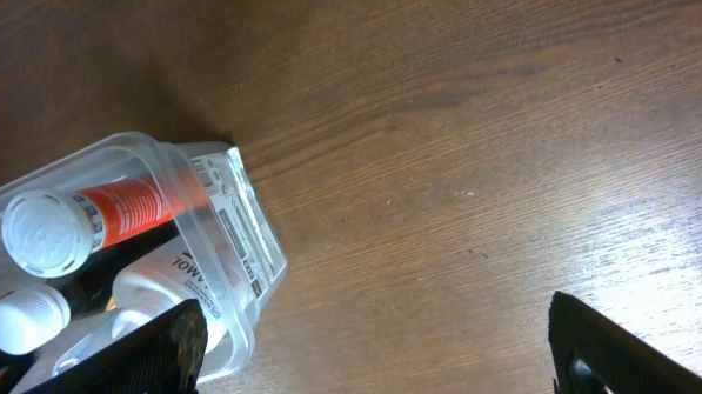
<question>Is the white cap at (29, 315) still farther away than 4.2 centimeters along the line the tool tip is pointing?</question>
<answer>Yes.</answer>
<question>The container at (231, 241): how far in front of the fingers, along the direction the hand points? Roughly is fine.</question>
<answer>Around 0.11 meters.</answer>
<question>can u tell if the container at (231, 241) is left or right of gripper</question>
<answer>Left.</answer>
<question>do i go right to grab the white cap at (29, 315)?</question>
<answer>No.</answer>
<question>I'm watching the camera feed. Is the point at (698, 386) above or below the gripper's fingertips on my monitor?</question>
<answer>Below.</answer>
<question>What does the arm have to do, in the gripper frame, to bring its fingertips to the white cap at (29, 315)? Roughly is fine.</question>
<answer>Left: 0.16 meters; down: 0.07 meters; forward: 0.07 meters.</answer>
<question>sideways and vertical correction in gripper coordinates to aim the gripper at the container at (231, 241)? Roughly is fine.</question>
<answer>Left: 0.07 meters; down: 0.05 meters.</answer>
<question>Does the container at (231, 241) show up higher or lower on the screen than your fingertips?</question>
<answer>Higher.</answer>
